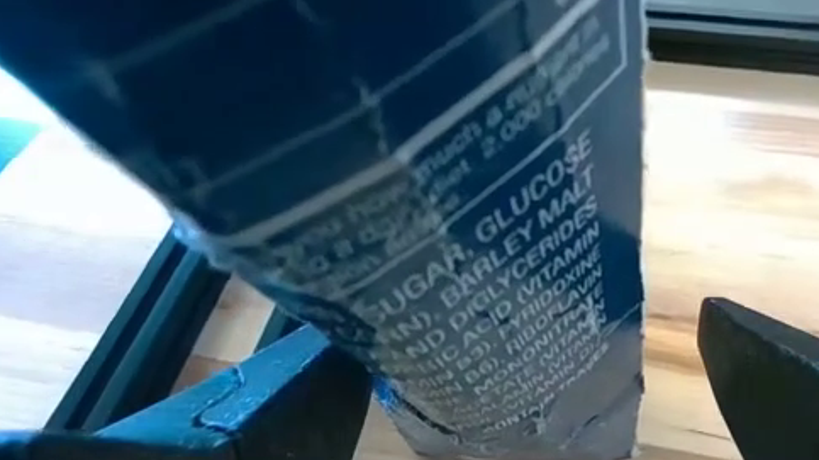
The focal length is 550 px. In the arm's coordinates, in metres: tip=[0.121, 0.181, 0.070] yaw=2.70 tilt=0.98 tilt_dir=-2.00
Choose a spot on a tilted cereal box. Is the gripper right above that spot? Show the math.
Tilted cereal box: pixel (438, 168)
Where the gripper would land: (542, 320)
Error right in the picture ≈ -0.015 m
Error up in the picture ≈ -0.011 m (as if seen from straight overhead; perspective puts the point's pixel above the landing spot)
Picture right, in the arm's axes = (cos(yaw), sin(yaw)) = (cos(2.70), sin(2.70)) = (-0.904, 0.427)
Picture up, in the arm's axes = (-sin(yaw), cos(yaw)) = (-0.427, -0.904)
Move = error right × picture right + error up × picture up = -0.015 × (-0.904, 0.427) + (-0.011) × (-0.427, -0.904) = (0.018, 0.004) m
Target = tip + move = (0.121, 0.181) + (0.018, 0.004) = (0.139, 0.185) m
Length of the move = √(0.018² + 0.004²) = 0.018 m
Lined up (within 0.02 m)? 0.018 < 0.02, so yes
